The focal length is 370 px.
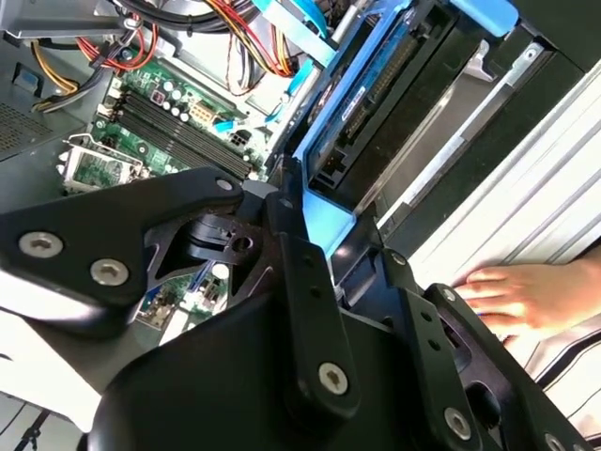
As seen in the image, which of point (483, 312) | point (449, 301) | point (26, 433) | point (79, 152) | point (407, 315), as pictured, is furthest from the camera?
point (26, 433)

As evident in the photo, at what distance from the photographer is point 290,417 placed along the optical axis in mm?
61

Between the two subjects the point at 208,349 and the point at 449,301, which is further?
the point at 449,301

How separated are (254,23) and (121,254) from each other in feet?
0.89

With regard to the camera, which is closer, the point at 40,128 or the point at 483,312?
the point at 40,128

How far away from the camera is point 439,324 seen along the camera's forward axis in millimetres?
93

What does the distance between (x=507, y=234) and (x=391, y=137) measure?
32.7 centimetres

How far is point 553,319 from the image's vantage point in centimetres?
38.1

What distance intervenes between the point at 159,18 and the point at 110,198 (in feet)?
0.75

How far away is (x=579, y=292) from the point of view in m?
0.39

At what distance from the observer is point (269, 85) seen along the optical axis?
332 millimetres

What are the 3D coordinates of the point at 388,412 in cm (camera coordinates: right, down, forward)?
(1.7, 3.6, 7.1)

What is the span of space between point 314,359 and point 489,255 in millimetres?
406

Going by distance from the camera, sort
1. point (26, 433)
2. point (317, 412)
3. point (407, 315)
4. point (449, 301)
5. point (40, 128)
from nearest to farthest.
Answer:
point (317, 412)
point (407, 315)
point (449, 301)
point (40, 128)
point (26, 433)

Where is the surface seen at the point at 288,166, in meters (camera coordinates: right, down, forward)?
(-0.004, -0.022, 0.146)

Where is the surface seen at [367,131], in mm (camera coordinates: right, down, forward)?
(25, -34, 138)

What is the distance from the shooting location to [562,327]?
0.39 metres

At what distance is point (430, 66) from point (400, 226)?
0.324ft

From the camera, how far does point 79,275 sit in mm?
63

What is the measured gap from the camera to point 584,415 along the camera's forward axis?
1.656 feet

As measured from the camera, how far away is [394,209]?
0.689 ft

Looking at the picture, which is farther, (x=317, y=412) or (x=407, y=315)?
(x=407, y=315)

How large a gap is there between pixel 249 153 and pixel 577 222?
13.66 inches
